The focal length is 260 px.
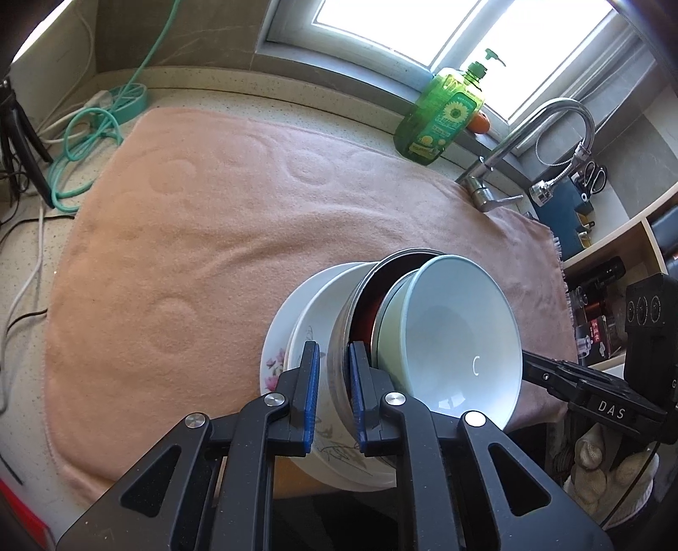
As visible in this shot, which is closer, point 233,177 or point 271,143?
point 233,177

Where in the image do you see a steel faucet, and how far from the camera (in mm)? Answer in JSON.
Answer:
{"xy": [518, 135], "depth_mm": 307}

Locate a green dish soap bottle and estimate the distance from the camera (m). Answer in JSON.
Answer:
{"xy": [441, 115], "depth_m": 0.353}

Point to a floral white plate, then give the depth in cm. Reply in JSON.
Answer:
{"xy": [271, 360], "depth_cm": 17.4}

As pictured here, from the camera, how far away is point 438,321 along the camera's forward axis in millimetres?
150

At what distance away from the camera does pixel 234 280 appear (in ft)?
0.692

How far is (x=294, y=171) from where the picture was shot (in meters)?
0.285

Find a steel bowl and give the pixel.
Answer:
(339, 339)

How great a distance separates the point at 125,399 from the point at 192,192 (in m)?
0.202

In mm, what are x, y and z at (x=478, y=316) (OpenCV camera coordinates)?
(96, 23, 154)

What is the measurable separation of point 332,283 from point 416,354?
0.250ft

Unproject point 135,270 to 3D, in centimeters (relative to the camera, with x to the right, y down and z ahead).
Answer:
(-17.3, -1.0, 17.8)

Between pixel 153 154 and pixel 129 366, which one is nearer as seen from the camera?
pixel 129 366

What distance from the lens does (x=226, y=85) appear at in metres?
0.347

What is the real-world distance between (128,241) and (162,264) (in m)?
0.046

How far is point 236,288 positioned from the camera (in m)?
0.209

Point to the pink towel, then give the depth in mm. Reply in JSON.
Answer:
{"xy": [212, 221], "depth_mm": 222}

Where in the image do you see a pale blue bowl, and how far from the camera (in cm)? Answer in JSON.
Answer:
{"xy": [458, 331], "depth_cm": 15.3}

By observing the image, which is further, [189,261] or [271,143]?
[271,143]

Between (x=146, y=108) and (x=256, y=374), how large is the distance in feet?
1.515

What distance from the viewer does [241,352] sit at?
0.192 m

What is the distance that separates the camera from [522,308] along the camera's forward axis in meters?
0.369

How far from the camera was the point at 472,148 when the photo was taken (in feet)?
1.665
